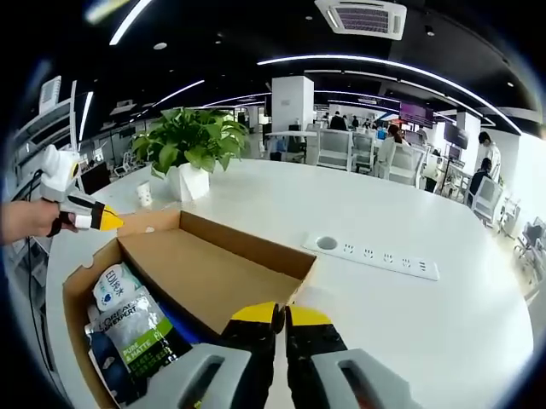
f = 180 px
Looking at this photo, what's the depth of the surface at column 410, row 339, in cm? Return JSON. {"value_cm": 16}
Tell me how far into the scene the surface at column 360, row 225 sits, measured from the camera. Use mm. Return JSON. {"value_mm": 402}
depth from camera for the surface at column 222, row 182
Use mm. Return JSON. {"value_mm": 658}
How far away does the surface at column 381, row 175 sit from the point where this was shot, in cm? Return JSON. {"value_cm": 187}
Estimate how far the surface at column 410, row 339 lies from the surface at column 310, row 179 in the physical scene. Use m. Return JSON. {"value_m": 0.62}
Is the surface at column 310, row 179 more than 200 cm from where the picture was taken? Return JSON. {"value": false}
